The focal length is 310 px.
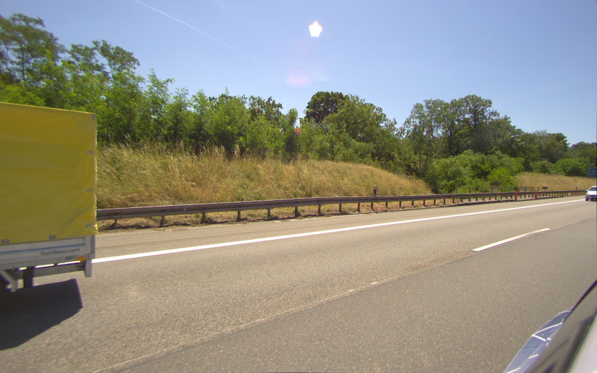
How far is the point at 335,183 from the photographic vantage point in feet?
59.6

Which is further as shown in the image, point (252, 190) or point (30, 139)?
point (252, 190)

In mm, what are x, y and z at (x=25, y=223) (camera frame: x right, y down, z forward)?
(-2937, 424, 3366)

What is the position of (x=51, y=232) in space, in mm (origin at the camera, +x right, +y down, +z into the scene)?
(-2748, 543, 3483)

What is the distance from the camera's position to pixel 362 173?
21.0 meters

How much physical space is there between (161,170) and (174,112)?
186 inches

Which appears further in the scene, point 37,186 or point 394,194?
point 394,194

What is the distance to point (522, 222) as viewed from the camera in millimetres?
11950

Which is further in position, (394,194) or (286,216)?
(394,194)

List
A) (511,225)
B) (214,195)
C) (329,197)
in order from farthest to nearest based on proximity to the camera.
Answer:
(329,197)
(214,195)
(511,225)

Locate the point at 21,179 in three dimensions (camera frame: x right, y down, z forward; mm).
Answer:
(-2963, -32, 3352)

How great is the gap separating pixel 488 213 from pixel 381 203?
5.34m

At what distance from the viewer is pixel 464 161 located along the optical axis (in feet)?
185

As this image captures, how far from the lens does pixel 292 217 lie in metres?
12.5

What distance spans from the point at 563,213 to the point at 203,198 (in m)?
17.8

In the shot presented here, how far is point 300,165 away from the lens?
18431mm

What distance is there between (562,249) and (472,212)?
9.48 m

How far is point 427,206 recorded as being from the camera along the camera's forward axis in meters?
19.1

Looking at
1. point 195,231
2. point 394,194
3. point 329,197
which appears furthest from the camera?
point 394,194

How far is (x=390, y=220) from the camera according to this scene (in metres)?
12.0

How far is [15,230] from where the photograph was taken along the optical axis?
330cm

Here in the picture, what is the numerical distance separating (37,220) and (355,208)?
13.6m

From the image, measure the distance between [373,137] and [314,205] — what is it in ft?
62.7
